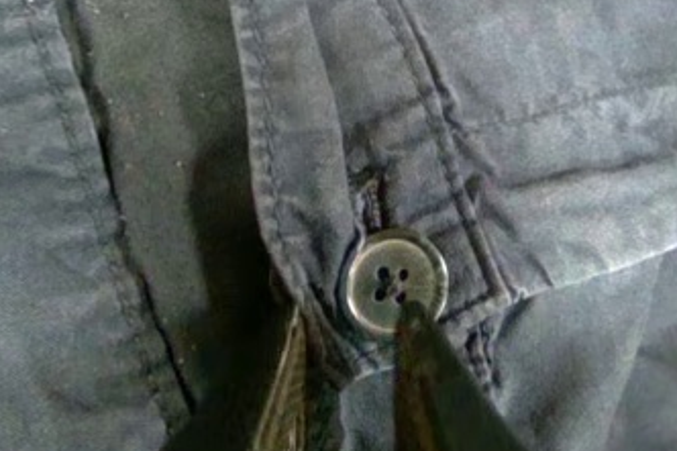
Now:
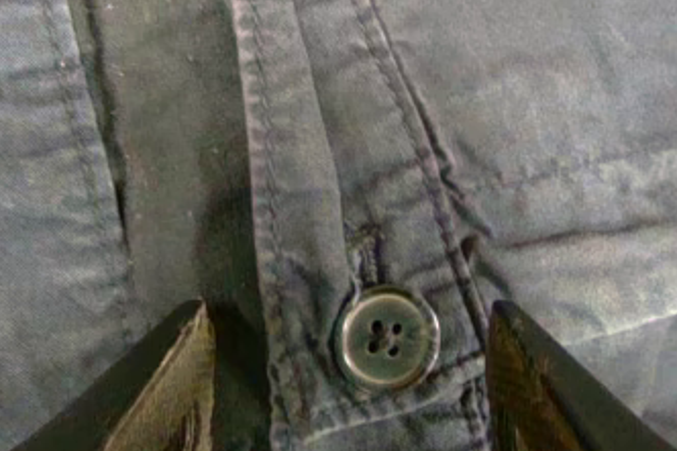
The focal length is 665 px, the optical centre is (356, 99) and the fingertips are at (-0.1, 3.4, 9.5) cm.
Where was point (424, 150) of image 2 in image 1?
[426, 87]
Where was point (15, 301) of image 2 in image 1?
out of view
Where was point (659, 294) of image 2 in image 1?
[658, 230]
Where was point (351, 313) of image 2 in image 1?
[356, 259]
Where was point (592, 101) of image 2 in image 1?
[589, 36]
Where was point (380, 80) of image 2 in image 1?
[378, 13]
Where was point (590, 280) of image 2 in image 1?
[593, 218]
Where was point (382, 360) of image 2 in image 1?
[389, 307]
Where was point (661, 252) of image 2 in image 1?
[659, 187]
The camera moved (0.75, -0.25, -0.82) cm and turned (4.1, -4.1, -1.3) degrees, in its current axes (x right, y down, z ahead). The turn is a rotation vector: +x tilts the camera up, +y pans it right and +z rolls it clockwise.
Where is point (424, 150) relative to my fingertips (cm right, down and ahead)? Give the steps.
In image 1: (426, 87)
Lens distortion: small
Corrected for the turn = (426, 87) rotated by (-4.1, 4.1, 1.3) degrees = (474, 137)
Parallax in x = 474 - 424 = 50 px
Pixels from centre = 474 - 356 = 118 px
Depth = (focal length × move right - pixels from centre × move ahead) / parallax = (665 × 0.75 - 118 × (-0.82)) / 50 = (498.75 - (-96.76)) / 50 = 595.51 / 50 = 11.9 cm
Right of the camera = (x - centre x) × depth / focal length = (424 - 356) × 11.9 / 665 = 1.2 cm
Down from the camera = (y - centre y) × depth / focal length = (150 - 99) × 11.9 / 665 = 0.9 cm
Offset = (right, down, depth) - fingertips = (1.2, 0.9, 11.9) - (-0.1, 3.4, 9.5) = (1.3, -2.5, 2.4) cm
Would closing now pinch that exact spot? no
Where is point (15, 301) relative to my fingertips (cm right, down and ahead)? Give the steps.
In image 1: out of view, so can't triangulate
Depth ≈ 9.1 cm
Right of the camera = (x - centre x) × depth / focal length = (15 - 356) × 9.1 / 665 = -4.7 cm
Down from the camera = (y - centre y) × depth / focal length = (301 - 99) × 9.1 / 665 = 2.8 cm
Offset = (right, down, depth) - fingertips = (-4.7, 2.8, 9.1) - (-0.1, 3.4, 9.5) = (-4.6, -0.6, -0.4) cm
Would closing now pinch that exact spot? maybe
